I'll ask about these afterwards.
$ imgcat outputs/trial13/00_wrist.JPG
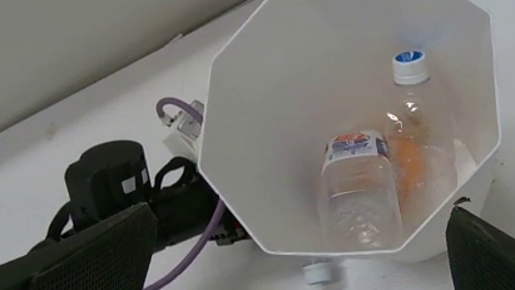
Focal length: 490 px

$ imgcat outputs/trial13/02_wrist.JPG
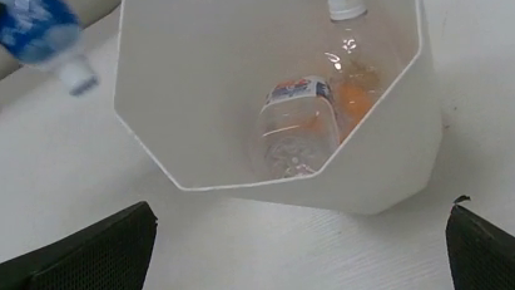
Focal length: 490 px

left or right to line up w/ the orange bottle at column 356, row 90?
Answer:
Right.
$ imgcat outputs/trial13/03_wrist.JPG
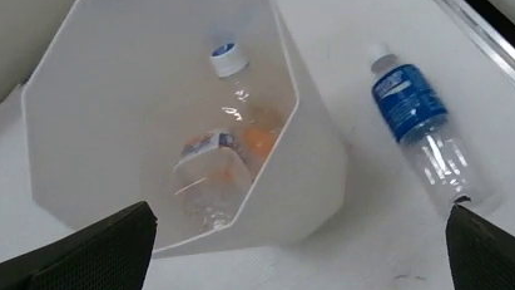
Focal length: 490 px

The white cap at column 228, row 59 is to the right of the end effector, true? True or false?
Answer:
False.
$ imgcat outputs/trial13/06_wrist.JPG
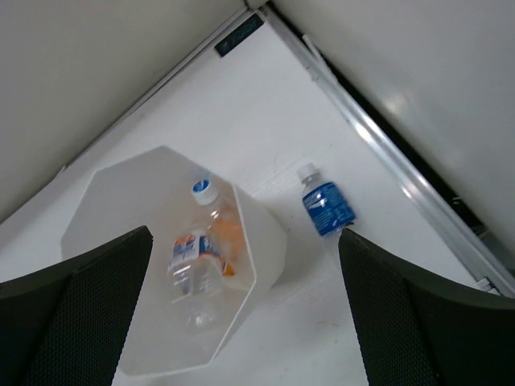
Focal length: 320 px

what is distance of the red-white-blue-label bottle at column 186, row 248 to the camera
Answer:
~43.8 cm.
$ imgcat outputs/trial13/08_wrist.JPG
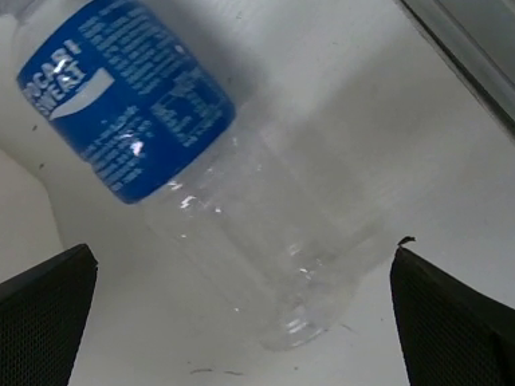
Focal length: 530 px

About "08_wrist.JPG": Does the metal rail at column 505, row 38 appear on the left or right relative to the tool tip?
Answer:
Right.
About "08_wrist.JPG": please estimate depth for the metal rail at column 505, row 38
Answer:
~22.2 cm.
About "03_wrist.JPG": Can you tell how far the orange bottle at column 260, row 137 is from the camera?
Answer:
~50.8 cm.
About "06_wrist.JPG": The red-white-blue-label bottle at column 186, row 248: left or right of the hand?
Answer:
Left.
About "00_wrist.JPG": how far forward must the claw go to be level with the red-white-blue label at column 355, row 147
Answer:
~21.9 cm.
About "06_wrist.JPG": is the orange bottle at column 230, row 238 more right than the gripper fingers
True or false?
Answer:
False.
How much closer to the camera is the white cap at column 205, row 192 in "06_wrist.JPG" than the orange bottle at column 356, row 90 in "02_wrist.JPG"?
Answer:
6.2 cm.
